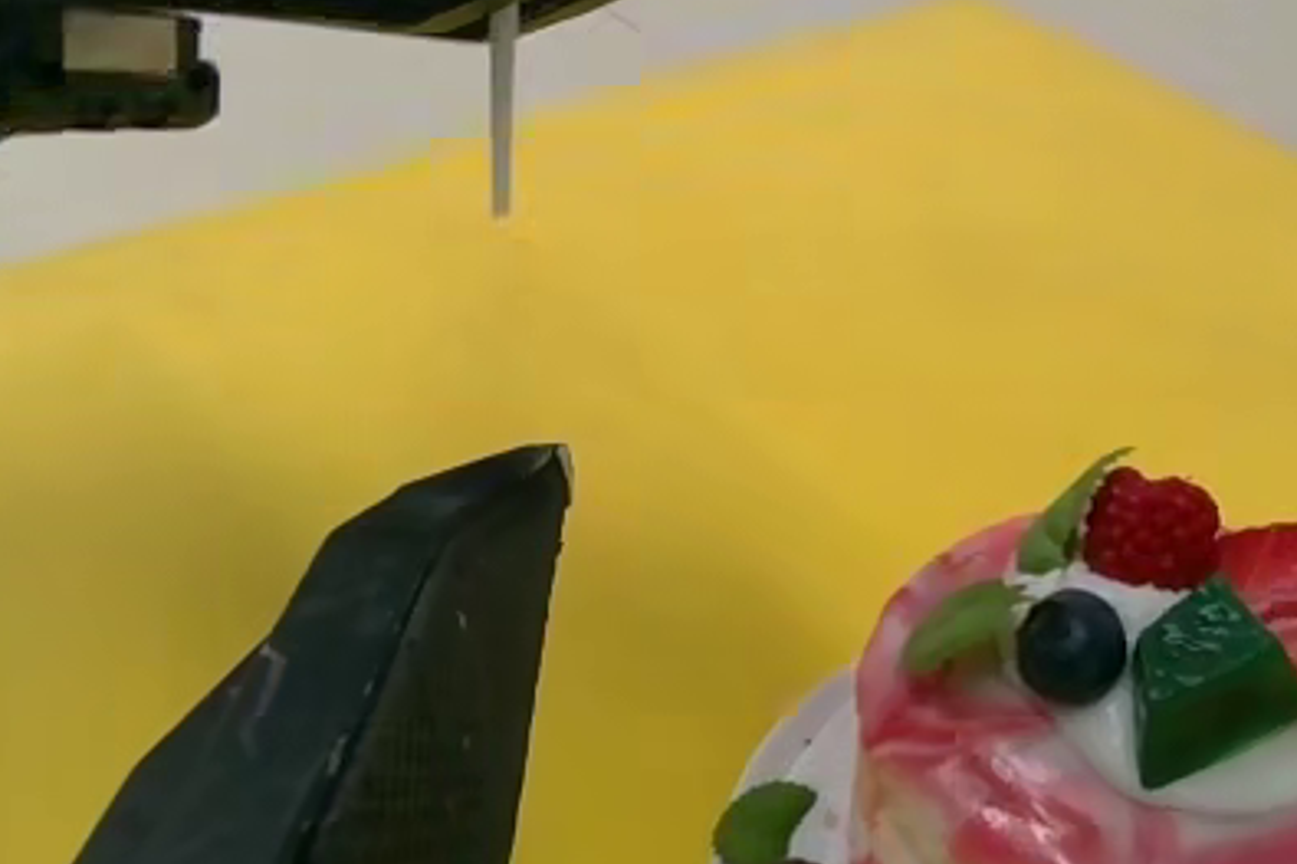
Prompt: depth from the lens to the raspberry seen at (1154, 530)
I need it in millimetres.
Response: roughly 173 millimetres

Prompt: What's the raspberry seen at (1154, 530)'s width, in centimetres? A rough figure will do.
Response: roughly 2 centimetres

